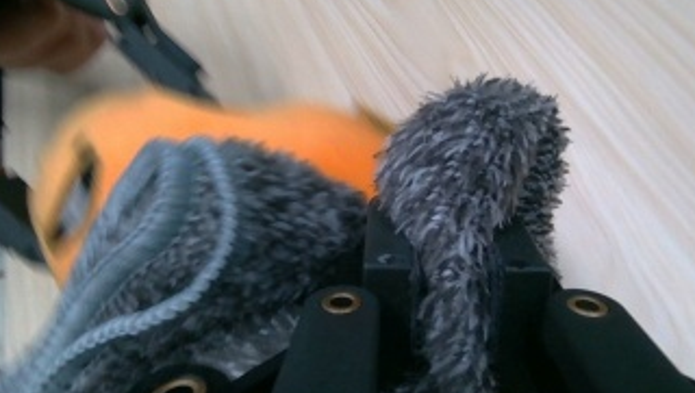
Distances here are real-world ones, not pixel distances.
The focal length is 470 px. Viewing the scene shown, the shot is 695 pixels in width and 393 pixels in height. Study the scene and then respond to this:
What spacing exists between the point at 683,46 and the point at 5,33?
314 mm

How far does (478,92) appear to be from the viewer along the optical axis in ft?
0.30

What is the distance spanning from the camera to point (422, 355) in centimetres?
7.6

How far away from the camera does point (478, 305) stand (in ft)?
0.24

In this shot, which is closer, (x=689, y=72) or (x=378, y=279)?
(x=378, y=279)

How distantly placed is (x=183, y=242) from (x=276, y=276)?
0.02m

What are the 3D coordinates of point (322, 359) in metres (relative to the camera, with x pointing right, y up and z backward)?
(-0.003, -0.020, -0.058)

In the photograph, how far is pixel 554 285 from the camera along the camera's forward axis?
71 millimetres

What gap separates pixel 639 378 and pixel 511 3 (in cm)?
27.2

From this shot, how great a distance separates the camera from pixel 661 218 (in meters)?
0.20

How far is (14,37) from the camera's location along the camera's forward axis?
0.616ft

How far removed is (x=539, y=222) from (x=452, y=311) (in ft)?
0.10

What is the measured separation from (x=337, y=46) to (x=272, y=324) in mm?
219

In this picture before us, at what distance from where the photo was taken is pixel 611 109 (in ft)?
0.74

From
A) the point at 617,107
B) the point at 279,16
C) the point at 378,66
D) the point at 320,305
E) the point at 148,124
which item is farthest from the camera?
the point at 279,16

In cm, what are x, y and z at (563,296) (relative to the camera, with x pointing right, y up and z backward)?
(3.3, -1.5, -6.9)

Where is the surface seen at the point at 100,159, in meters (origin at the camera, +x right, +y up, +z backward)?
(-0.069, 0.010, -0.138)

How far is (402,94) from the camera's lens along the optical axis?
25.3 cm

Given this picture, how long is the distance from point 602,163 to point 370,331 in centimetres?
19.3

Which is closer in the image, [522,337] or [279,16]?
[522,337]

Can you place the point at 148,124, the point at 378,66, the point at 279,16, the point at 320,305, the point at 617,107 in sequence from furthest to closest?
1. the point at 279,16
2. the point at 378,66
3. the point at 617,107
4. the point at 148,124
5. the point at 320,305

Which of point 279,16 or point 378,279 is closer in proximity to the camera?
point 378,279

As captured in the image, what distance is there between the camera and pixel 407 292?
2.91 inches
